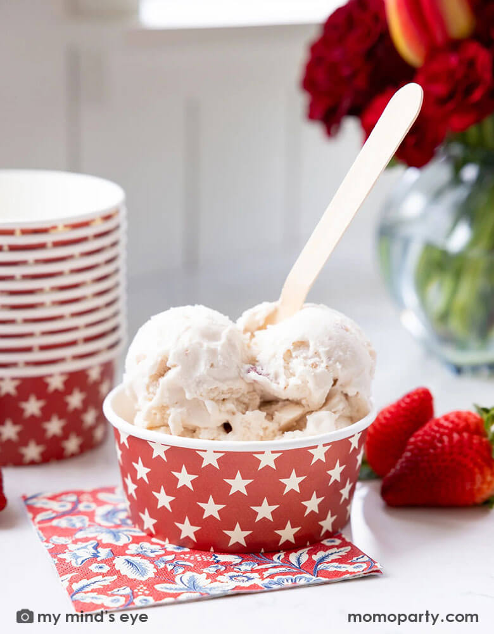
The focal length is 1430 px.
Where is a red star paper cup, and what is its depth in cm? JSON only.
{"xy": [236, 484], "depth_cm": 49.9}
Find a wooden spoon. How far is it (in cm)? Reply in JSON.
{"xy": [350, 198], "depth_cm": 51.9}
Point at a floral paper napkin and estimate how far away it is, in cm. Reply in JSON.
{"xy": [163, 565], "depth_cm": 49.8}
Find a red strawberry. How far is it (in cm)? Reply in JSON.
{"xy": [396, 428], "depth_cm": 56.5}
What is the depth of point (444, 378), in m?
0.716
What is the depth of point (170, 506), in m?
0.512
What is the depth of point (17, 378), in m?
0.586
